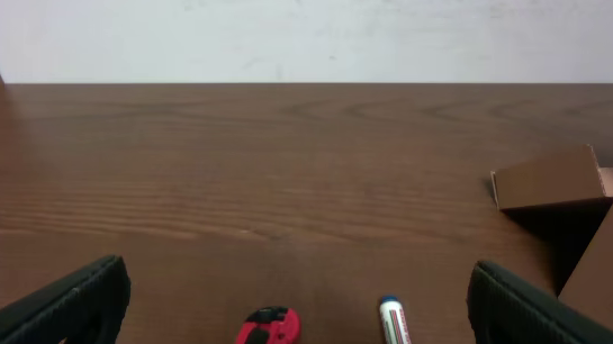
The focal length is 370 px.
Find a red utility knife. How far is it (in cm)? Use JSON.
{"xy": [271, 327], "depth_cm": 24.4}
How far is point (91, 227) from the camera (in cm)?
34.0
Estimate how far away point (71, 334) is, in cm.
7.6
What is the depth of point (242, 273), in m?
0.294
